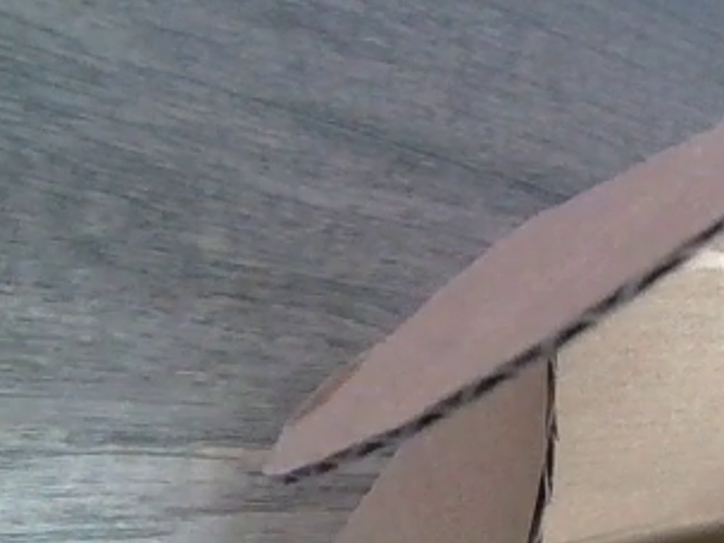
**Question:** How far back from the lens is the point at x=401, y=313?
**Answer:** About 7.7in.

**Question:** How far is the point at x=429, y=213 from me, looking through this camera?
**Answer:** About 8.0in.

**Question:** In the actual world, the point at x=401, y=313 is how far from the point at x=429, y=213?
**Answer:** About 0.9in.

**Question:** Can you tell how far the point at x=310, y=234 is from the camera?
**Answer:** About 7.5in.

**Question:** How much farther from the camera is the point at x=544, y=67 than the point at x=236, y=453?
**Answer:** About 1.5in.

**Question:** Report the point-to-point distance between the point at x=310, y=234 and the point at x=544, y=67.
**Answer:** About 2.8in.

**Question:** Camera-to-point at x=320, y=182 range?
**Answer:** About 7.6in.

